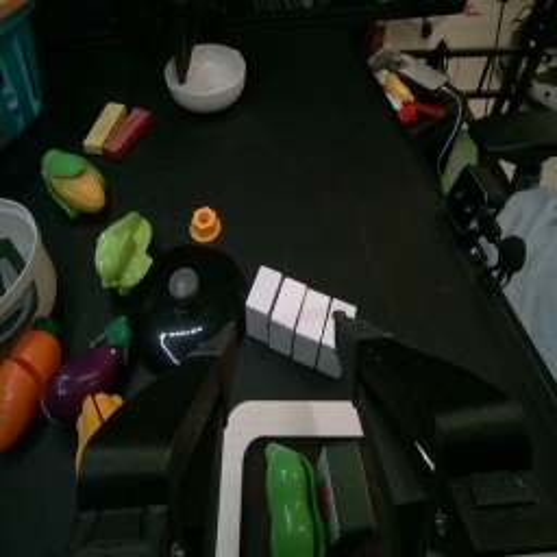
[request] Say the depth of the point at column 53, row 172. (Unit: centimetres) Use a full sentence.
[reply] Relative to the camera, the point at column 53, row 172 sits at a depth of 33.8 centimeters.
